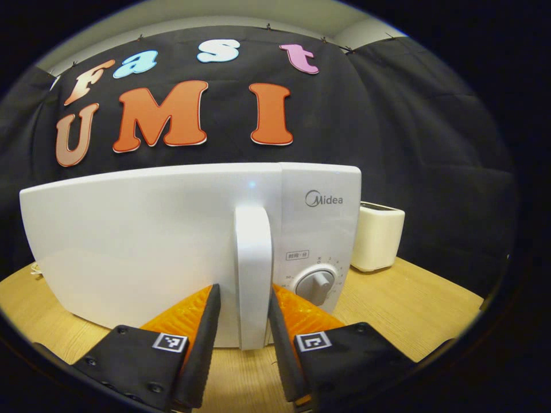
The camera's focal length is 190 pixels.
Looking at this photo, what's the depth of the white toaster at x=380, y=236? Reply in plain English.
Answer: In camera coordinates, the white toaster at x=380, y=236 has a depth of 356 mm.
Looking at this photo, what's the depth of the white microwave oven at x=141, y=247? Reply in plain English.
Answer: In camera coordinates, the white microwave oven at x=141, y=247 has a depth of 109 mm.
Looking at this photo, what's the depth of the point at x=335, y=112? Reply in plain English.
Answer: In camera coordinates, the point at x=335, y=112 has a depth of 609 mm.
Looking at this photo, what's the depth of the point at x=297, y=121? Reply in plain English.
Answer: In camera coordinates, the point at x=297, y=121 has a depth of 612 mm.
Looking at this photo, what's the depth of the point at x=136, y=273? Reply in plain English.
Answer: In camera coordinates, the point at x=136, y=273 has a depth of 111 mm.
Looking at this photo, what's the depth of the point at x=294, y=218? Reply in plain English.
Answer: In camera coordinates, the point at x=294, y=218 has a depth of 133 mm.
